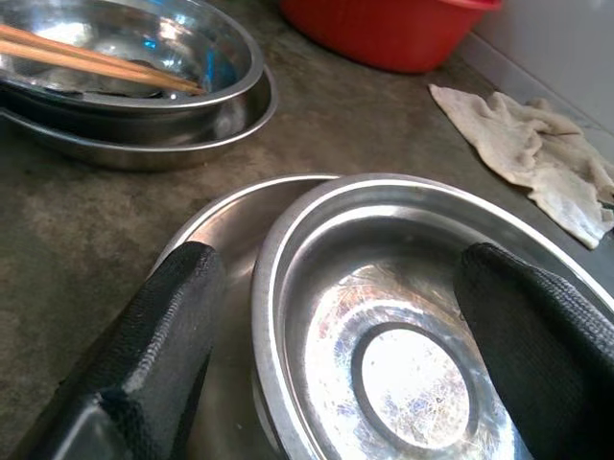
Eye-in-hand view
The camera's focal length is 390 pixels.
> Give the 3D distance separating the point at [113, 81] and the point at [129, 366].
19.3cm
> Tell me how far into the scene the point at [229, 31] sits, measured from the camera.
23.9cm
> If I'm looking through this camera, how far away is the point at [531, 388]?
7.2cm
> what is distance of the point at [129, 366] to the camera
5.6cm
